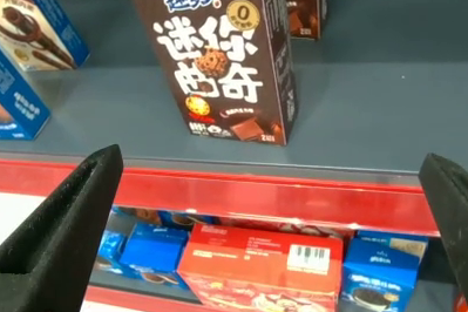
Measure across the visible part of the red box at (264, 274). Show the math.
Physical size ≈ 23.7 cm
Edge pixels: (180, 265), (341, 283)
Apparent size = √((341 − 180)² + (283 − 265)²) = 162 px
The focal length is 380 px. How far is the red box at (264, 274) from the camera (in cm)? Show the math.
Depth = focal length × physical size ÷ apparent size = 380 × 23.7 ÷ 162 = 55.6 cm
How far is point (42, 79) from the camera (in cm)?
45.6
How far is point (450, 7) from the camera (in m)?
0.382
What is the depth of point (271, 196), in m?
0.312
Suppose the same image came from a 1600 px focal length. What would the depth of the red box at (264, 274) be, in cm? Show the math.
Depth = focal length × physical size ÷ apparent size = 1600 × 23.7 ÷ 162 = 234.1 cm
